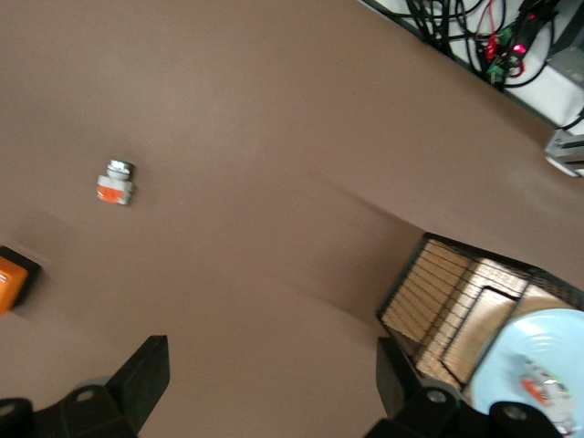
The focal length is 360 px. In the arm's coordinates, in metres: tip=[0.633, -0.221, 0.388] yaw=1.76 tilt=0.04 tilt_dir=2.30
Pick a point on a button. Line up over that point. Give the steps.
Button: pixel (541, 388)
Where the gripper would land: (279, 246)
Error right in the image: about 0.287 m
Error up in the image: about -0.140 m
Image right, in the arm's axes = (cos(yaw), sin(yaw)) = (cos(1.76), sin(1.76)) = (-0.188, 0.982)
Image up, in the arm's axes = (-sin(yaw), cos(yaw)) = (-0.982, -0.188)
Move = error right * image right + error up * image up = 0.287 * (-0.188, 0.982) + (-0.140) * (-0.982, -0.188) = (0.084, 0.308) m
Goal = tip + move = (0.633, -0.221) + (0.084, 0.308) = (0.717, 0.087) m
Distance to move = sqrt(0.084^2 + 0.308^2) = 0.319 m
Already lined up (within 0.02 m)? 0.319 >= 0.02, so no
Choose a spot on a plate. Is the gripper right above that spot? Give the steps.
Plate: pixel (534, 351)
Where the gripper would land: (279, 246)
Error right in the image: about 0.295 m
Error up in the image: about -0.111 m
Image right, in the arm's axes = (cos(yaw), sin(yaw)) = (cos(1.76), sin(1.76)) = (-0.188, 0.982)
Image up, in the arm's axes = (-sin(yaw), cos(yaw)) = (-0.982, -0.188)
Move = error right * image right + error up * image up = 0.295 * (-0.188, 0.982) + (-0.111) * (-0.982, -0.188) = (0.054, 0.311) m
Goal = tip + move = (0.633, -0.221) + (0.054, 0.311) = (0.687, 0.090) m
Distance to move = sqrt(0.054^2 + 0.311^2) = 0.316 m
Lined up (within 0.02 m)? 0.316 >= 0.02, so no
